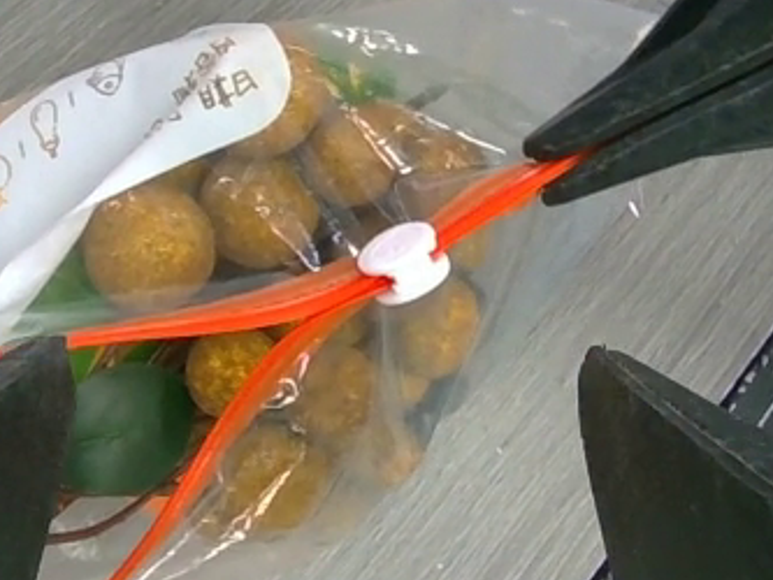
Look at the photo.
Based on the image, should the gripper go right or left to line up with the white slider?
Answer:
right
With respect to the white slider at x=400, y=258, what is the relative position of the orange-red zipper at x=289, y=307 along the camera's left/right, up/down and forward/back axes? I need it in metres. A rough figure will do. Positive means left and up and forward.
Answer:
[+0.02, -0.01, +0.00]
